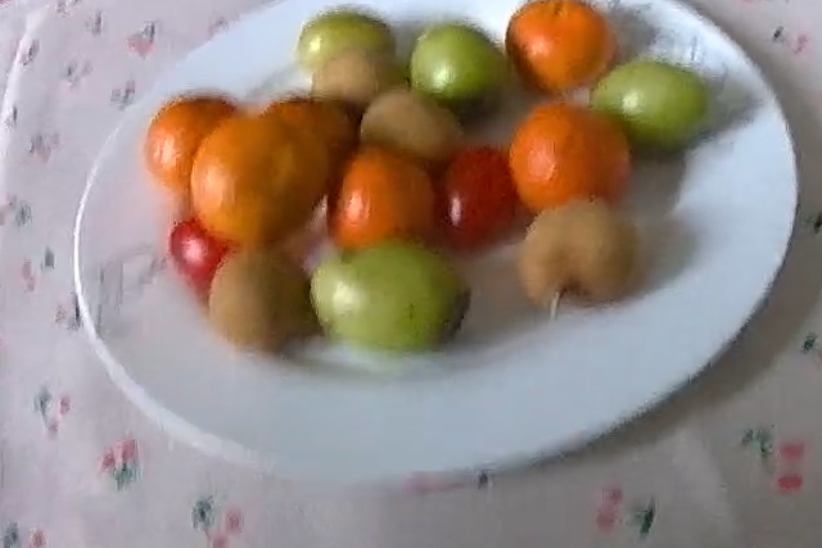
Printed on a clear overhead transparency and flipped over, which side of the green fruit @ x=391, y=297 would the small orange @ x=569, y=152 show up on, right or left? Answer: left
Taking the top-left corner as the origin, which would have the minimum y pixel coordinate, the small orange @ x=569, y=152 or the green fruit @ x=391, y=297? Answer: the small orange
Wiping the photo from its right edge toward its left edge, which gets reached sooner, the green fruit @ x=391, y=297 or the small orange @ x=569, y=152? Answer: the small orange
